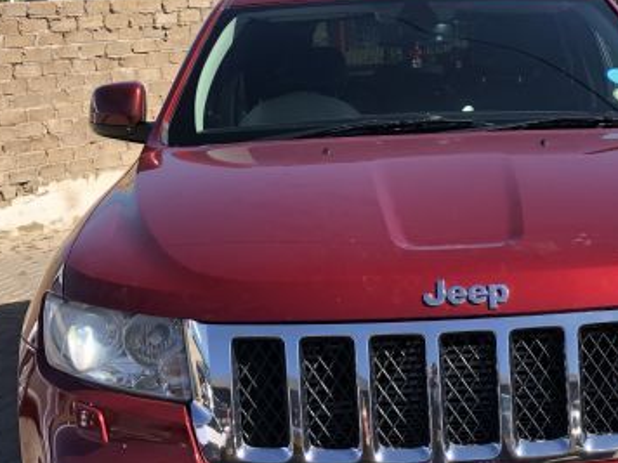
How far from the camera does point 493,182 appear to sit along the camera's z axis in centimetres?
267

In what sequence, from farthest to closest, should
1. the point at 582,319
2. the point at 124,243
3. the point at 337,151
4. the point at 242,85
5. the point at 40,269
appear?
the point at 40,269 > the point at 242,85 > the point at 337,151 > the point at 124,243 > the point at 582,319

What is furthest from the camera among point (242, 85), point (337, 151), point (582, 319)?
point (242, 85)

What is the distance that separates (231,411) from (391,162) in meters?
0.92

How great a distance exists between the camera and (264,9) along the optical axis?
161 inches

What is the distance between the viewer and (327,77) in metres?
3.76

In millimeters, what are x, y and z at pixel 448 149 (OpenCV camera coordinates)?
(380, -222, 3016)

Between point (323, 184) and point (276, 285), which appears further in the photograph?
point (323, 184)

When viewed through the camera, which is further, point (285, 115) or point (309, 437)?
point (285, 115)

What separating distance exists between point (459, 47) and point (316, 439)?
1.91 metres

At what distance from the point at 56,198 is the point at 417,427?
8.16 metres

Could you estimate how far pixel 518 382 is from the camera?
2.22 meters

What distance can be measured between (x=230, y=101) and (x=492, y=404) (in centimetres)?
180

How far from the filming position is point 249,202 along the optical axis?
2.70 meters

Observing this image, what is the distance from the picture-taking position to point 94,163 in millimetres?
10244

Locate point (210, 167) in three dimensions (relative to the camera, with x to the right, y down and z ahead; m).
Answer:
(-0.26, -0.17, 3.09)

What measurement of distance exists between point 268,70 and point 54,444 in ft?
5.84

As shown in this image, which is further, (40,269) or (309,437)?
(40,269)

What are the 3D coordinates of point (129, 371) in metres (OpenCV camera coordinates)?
(-0.37, 0.29, 2.39)

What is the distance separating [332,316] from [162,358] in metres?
0.38

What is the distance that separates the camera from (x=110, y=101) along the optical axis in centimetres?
408

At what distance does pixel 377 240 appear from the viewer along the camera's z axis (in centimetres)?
237

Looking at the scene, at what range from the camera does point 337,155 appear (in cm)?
307
